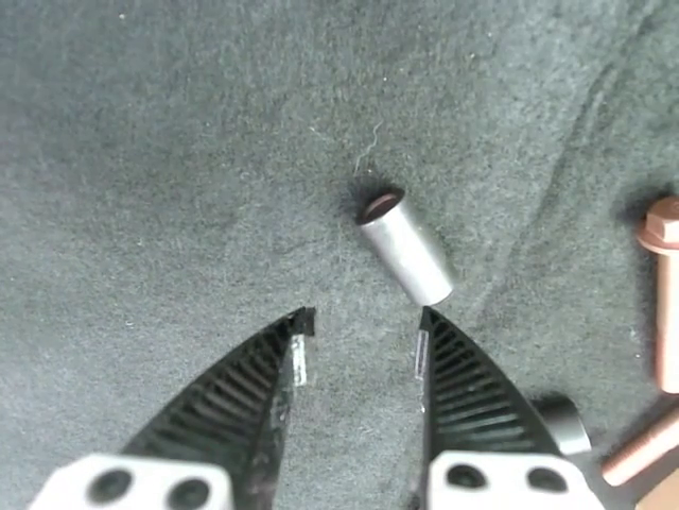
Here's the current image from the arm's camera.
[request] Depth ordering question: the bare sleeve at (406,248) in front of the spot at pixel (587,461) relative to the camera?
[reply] Yes
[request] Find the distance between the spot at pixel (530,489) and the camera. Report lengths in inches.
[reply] About 3 in
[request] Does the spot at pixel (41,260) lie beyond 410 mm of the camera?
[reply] No
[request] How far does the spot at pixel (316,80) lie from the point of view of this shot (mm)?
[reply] About 138 mm
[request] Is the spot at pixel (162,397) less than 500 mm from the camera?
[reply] Yes
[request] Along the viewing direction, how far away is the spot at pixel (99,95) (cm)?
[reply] About 15 cm
